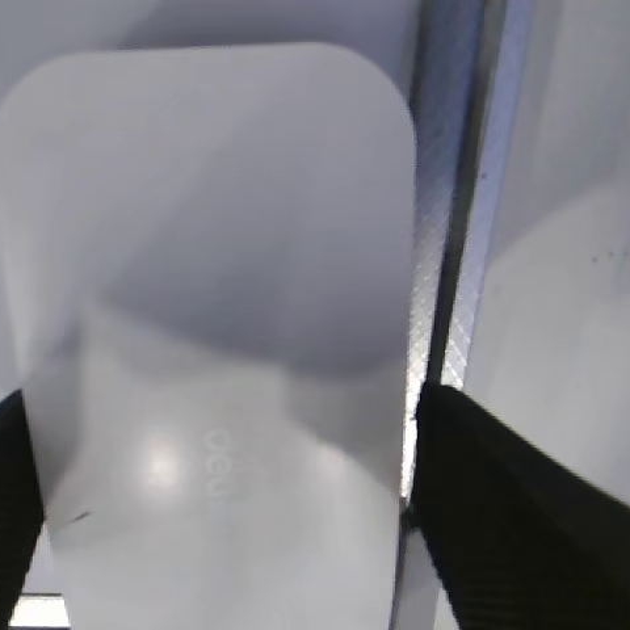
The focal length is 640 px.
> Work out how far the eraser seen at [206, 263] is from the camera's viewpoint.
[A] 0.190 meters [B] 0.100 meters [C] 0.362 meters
B
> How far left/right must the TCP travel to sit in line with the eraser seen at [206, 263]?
Left: 0.003 meters
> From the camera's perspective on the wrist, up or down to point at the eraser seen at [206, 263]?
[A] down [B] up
B
